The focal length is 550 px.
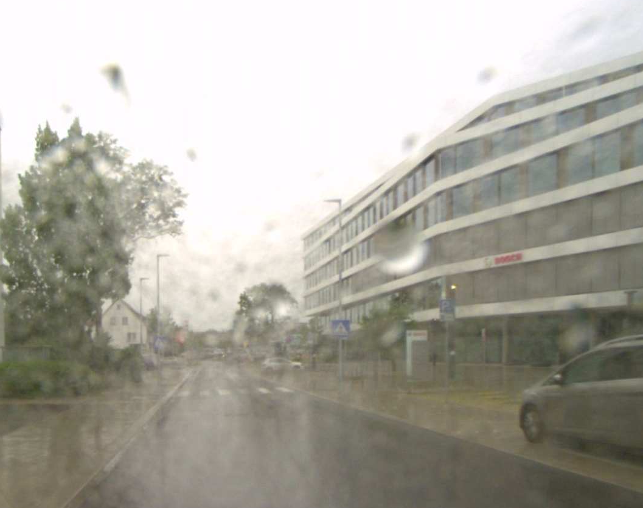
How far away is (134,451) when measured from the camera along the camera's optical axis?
31.1 feet

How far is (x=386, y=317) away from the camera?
1898 inches

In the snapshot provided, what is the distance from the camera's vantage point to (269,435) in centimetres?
1115

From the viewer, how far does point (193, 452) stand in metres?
9.05

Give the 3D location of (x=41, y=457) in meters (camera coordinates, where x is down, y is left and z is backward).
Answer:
(3.46, 4.87, -8.40)

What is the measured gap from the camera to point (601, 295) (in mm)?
46711

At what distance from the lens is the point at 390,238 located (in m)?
75.6

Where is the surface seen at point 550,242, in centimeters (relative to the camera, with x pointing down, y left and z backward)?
(-28, -1720, -5077)

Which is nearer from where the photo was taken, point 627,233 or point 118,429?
point 118,429

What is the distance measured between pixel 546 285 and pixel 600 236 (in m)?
5.42

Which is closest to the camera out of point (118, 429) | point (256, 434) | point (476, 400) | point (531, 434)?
point (531, 434)

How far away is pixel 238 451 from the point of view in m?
9.35

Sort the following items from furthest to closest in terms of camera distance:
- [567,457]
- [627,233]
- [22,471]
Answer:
[627,233]
[567,457]
[22,471]

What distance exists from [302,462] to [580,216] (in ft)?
149

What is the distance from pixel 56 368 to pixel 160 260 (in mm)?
12027

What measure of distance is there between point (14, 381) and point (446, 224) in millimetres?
47007

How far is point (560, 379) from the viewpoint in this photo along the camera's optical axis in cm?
930

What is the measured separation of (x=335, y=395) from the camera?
21.6 meters

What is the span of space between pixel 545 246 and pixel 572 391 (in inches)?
1742

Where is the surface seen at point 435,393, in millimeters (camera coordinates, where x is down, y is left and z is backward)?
(5290, -3983, -21514)

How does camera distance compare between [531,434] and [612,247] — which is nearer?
[531,434]

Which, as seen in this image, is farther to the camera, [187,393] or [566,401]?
[187,393]

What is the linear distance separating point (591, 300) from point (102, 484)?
151 feet
